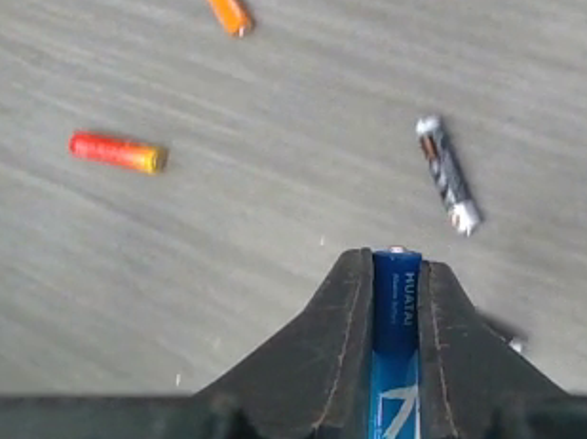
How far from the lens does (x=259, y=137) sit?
0.301 meters

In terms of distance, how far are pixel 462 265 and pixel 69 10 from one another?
20.7cm

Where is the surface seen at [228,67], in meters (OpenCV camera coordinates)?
(-0.025, -0.062, 0.307)

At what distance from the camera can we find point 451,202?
0.846 ft

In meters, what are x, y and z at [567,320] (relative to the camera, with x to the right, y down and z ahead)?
(0.095, 0.035, 0.249)

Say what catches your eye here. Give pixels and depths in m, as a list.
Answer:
- blue battery (397, 365): 0.141 m

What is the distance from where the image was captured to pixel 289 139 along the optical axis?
0.969 feet

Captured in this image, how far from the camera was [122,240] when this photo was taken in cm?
32.9

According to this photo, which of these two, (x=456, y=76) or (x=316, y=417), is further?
(x=456, y=76)

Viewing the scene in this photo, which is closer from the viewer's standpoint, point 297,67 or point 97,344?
point 297,67

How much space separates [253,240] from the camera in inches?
11.89

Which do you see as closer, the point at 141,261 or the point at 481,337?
the point at 481,337

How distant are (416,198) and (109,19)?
0.159 m

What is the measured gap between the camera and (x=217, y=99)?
0.309 m

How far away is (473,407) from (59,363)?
296 millimetres

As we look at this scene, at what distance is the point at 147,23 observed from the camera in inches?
12.76

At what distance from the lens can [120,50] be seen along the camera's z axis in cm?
33.0

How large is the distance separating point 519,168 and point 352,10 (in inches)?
3.51
